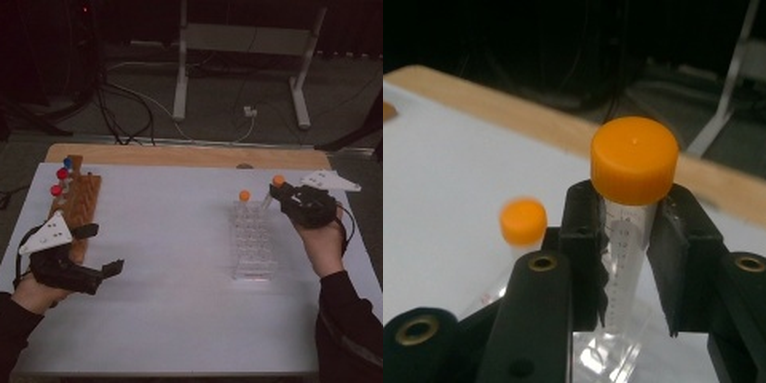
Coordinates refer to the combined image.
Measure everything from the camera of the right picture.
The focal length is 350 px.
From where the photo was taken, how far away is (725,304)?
72 mm

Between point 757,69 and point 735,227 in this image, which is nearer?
point 735,227

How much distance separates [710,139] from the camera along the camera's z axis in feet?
4.677

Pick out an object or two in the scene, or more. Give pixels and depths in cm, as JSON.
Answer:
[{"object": "orange-capped tube", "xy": [634, 163], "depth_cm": 6.7}]

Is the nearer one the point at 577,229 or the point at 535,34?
the point at 577,229

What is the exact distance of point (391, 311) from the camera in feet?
0.821

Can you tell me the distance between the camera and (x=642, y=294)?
0.836ft

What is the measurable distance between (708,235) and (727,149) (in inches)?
59.07

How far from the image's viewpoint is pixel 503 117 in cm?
48.7

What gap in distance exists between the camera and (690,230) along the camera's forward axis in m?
0.074

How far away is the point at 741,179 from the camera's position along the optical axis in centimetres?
38.0

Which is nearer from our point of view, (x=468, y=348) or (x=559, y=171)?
(x=468, y=348)

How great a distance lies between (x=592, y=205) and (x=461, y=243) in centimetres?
23.5

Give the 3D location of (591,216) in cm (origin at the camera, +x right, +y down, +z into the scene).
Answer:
(0.4, 0.6, 8.2)

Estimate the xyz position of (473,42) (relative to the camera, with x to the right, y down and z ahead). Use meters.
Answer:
(-0.424, -0.627, 1.474)

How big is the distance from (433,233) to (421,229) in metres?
0.013

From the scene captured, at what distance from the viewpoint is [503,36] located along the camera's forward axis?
144.9 centimetres
